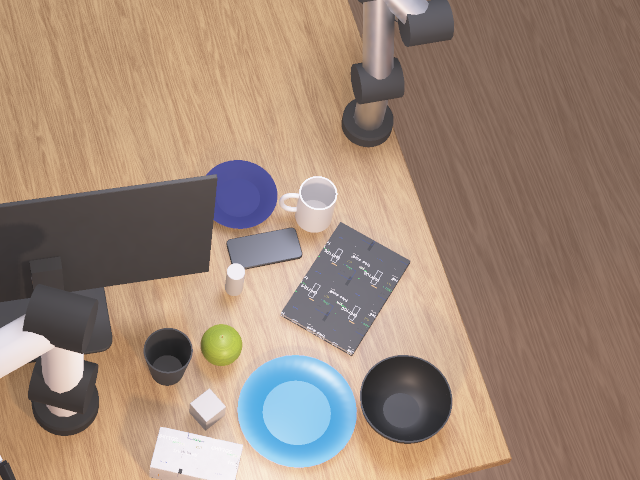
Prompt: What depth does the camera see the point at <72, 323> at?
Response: About 9.3 ft.

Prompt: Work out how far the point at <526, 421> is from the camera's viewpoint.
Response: Estimated at 13.8 ft.

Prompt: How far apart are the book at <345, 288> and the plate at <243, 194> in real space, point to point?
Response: The distance is about 0.9 ft.

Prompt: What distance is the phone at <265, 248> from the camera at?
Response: About 11.1 ft.

